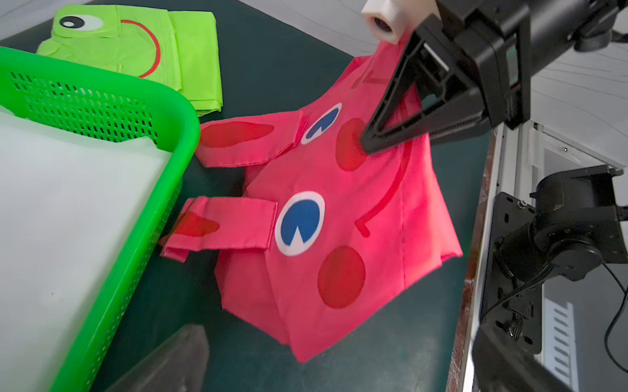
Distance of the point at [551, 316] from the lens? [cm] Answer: 32.5
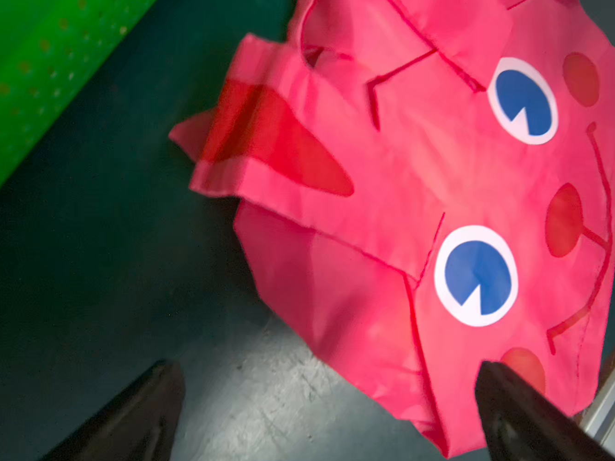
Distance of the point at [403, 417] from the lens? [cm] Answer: 15.0
